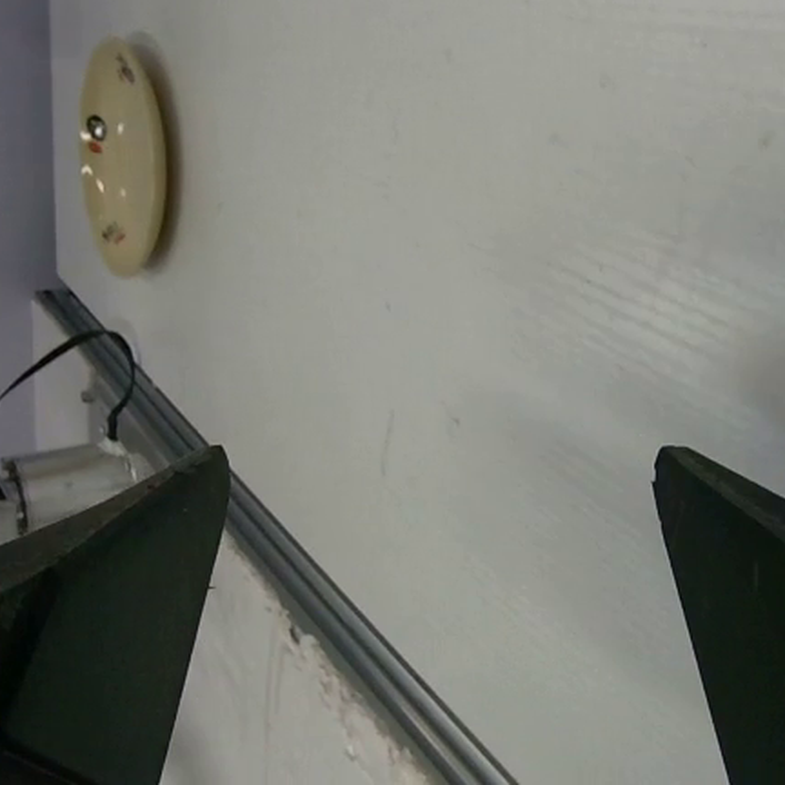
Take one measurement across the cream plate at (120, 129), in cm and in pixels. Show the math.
Actual size ~ 14.8 cm
Edge pixels: (116, 38), (129, 274)
Apparent size = sqrt((129 - 116)**2 + (274 - 38)**2) = 236 px
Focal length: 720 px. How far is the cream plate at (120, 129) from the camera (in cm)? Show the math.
Distance from the camera = focal length * actual size / apparent size = 720 * 14.8 / 236 = 45.2 cm
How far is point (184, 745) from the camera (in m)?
0.527
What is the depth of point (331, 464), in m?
0.324
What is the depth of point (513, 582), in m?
0.242
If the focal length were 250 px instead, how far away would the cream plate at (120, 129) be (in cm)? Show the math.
Distance from the camera = focal length * actual size / apparent size = 250 * 14.8 / 236 = 15.7 cm
